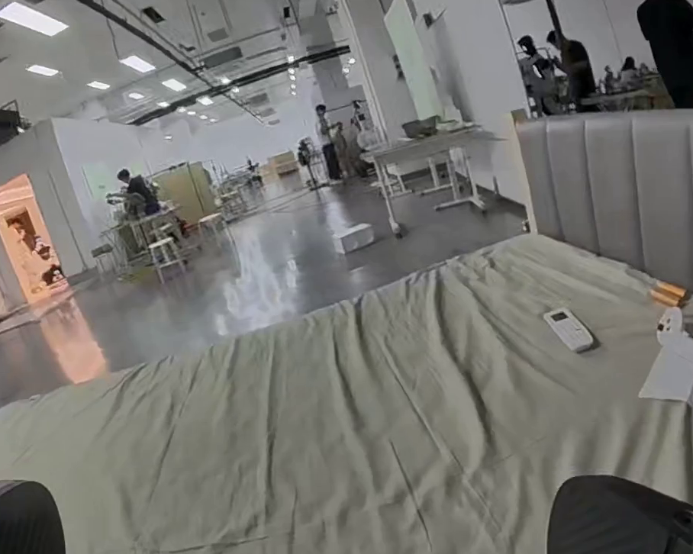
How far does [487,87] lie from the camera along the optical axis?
3068 millimetres

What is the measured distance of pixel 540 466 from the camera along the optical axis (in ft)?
1.625

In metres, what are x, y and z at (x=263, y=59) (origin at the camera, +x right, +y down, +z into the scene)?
(-1.515, -4.152, 7.496)

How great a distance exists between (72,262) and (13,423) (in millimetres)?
6650

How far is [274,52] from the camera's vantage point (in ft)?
24.484

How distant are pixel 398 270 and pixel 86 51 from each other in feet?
24.276

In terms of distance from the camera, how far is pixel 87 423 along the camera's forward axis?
927 millimetres

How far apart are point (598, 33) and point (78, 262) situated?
10.804 metres

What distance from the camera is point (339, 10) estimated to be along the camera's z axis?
565.4 centimetres

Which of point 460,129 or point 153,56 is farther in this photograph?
point 153,56

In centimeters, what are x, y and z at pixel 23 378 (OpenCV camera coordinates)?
(-277.5, 89.8, 298.1)

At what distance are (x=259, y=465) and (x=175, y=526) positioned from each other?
16.9 centimetres

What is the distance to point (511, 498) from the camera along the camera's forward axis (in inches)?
18.31

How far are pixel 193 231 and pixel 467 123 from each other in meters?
4.857

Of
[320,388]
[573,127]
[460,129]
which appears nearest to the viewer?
[320,388]

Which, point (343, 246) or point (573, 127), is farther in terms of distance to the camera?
point (343, 246)

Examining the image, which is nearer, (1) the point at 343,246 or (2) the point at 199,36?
(1) the point at 343,246

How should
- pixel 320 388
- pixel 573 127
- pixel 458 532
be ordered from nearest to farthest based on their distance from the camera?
1. pixel 458 532
2. pixel 320 388
3. pixel 573 127

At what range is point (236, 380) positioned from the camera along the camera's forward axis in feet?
3.150

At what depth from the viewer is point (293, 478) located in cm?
60.7

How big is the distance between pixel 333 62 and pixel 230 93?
197.0 centimetres

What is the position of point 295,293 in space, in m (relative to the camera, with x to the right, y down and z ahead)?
(-0.361, 0.118, 3.078)

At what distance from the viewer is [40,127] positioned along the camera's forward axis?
586.9cm
